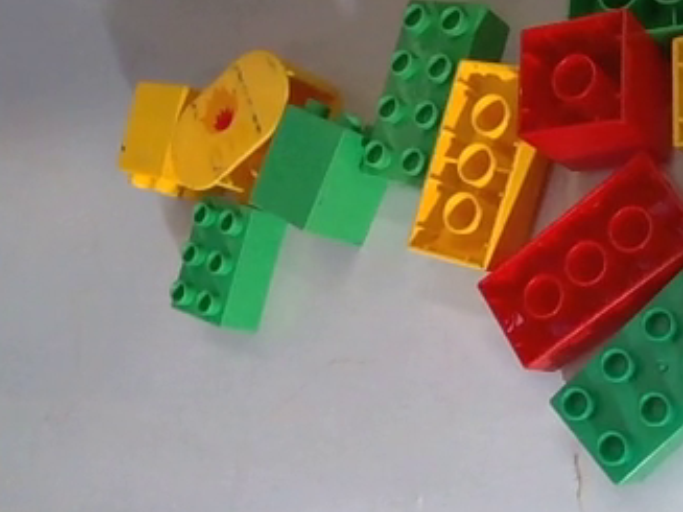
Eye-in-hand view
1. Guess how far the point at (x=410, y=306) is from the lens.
291 mm.
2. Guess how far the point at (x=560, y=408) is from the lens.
222 mm.
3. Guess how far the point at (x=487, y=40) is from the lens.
274 mm.
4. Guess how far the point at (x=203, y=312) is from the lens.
326 mm.
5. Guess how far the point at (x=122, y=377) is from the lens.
388 mm.
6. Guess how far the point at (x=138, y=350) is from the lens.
383 mm.
